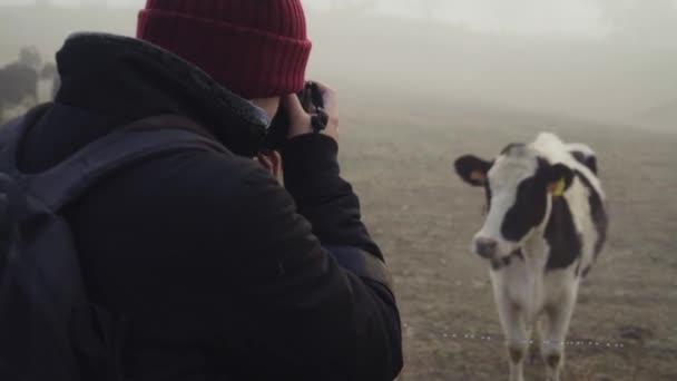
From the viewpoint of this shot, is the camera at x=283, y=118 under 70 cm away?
No
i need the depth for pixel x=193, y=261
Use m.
Roughly 1.110 m.
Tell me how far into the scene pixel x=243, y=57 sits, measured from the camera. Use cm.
About 129.0 cm.
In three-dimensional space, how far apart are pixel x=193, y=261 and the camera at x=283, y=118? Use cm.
Looks like 32.8 cm.
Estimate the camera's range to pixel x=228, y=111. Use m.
1.203 m or so.
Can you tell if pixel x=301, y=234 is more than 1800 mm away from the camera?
No
